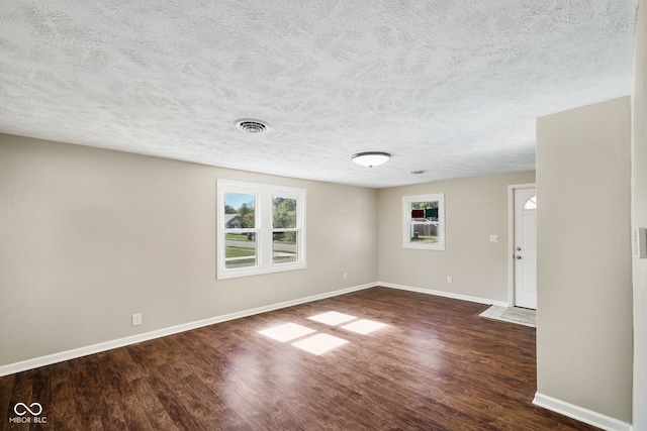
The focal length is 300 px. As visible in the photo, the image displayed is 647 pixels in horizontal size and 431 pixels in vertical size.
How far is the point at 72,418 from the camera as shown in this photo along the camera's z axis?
226 centimetres

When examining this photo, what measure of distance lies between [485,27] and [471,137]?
1.91 m

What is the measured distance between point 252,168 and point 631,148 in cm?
407

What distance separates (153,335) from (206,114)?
297 cm

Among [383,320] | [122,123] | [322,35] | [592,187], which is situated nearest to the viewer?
[322,35]

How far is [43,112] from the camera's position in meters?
2.39

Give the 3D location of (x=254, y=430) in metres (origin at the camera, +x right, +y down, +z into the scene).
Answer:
(-0.49, 1.52, 2.12)

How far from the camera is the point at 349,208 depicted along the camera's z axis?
6539 millimetres

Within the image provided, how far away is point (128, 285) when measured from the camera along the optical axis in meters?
3.63

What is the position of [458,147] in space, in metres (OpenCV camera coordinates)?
(1.57, -0.79, 3.50)

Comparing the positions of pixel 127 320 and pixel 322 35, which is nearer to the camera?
pixel 322 35

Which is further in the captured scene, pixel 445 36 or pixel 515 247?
pixel 515 247

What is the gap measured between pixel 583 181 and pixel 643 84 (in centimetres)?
129

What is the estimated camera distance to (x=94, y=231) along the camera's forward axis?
3.40 metres

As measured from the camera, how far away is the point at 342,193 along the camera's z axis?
6.41 m

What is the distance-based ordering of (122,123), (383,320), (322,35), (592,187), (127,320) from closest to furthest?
1. (322,35)
2. (592,187)
3. (122,123)
4. (127,320)
5. (383,320)

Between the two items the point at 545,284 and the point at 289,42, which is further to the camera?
the point at 545,284

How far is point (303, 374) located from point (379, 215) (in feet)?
15.6

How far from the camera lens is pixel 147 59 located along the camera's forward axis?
5.30 feet

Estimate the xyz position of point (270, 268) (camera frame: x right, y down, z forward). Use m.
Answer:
(-0.90, 0.91, 5.11)

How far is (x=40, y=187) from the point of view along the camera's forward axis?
10.2 feet

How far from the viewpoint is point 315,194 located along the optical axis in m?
5.91

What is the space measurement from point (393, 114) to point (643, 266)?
5.76 feet
